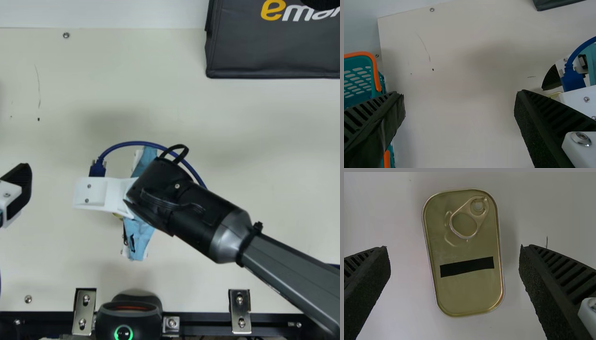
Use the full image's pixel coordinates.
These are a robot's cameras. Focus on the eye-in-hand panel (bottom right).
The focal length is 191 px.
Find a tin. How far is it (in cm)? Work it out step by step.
Position in the image: (465, 293)
Edges: (457, 190), (468, 316)
Span in pixels = sqrt((468 - 457)^2 + (316 - 190)^2) = 126 px
Physical span: about 10.0 cm
Depth = focal length * physical span / span in pixels = 191 * 10.0 / 126 = 15.2 cm
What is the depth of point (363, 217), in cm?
17.5
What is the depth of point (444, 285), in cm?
15.0
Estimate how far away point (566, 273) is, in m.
0.084
